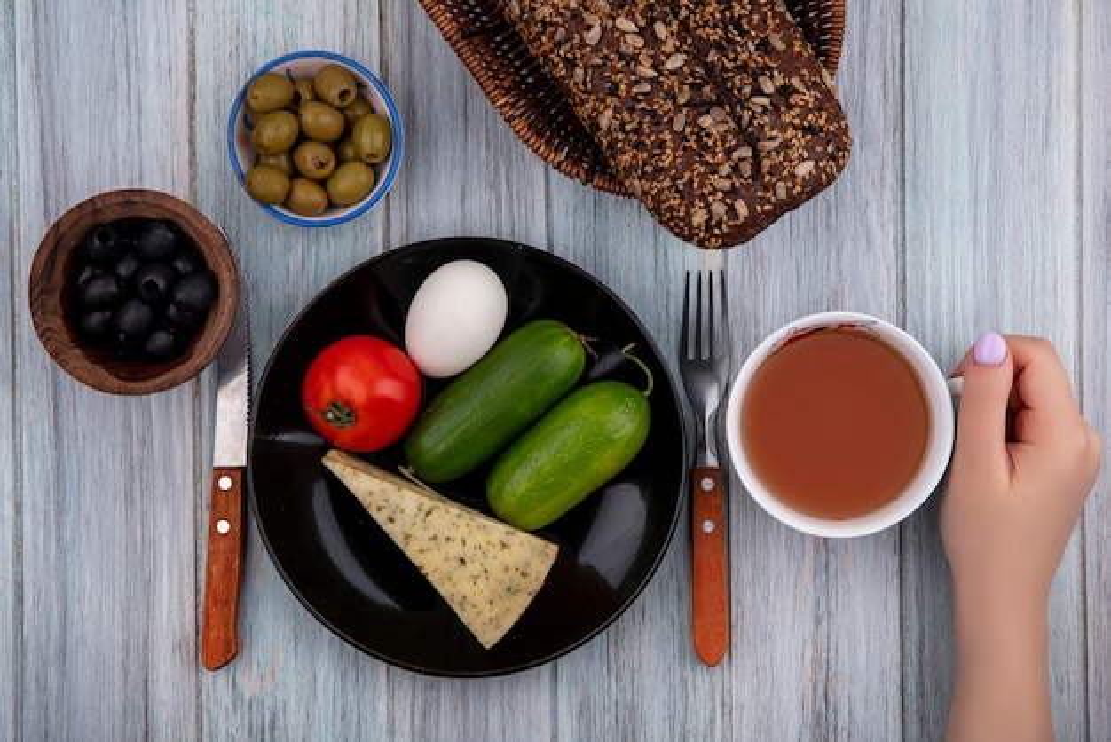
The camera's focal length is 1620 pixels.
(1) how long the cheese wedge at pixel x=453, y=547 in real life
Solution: I'd say 12.8cm.
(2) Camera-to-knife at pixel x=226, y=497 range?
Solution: Looks like 84.7cm.
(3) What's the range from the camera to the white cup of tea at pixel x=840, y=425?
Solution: The depth is 81.0cm.
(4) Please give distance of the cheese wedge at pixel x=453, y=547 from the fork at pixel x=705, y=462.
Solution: I'd say 13.7cm.
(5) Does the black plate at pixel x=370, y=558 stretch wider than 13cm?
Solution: Yes
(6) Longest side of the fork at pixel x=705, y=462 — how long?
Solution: Looks like 20.3cm.
